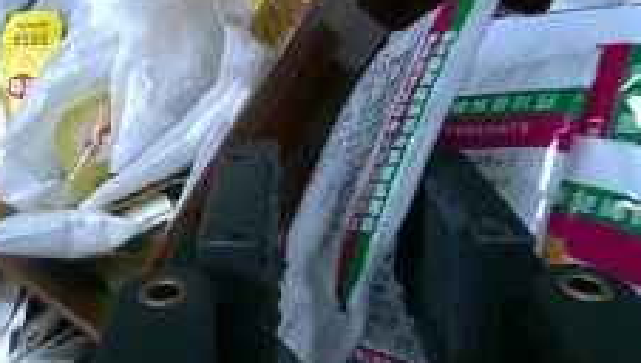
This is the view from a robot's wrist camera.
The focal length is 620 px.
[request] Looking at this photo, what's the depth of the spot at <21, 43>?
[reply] 0.153 metres
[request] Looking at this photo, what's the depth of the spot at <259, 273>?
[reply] 0.072 metres
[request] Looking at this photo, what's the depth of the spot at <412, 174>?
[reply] 0.088 metres
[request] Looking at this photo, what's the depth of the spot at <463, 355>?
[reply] 0.076 metres
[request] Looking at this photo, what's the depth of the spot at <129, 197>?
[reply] 0.133 metres
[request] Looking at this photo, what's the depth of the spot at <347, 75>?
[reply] 0.158 metres
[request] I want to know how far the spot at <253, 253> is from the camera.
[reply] 0.072 metres
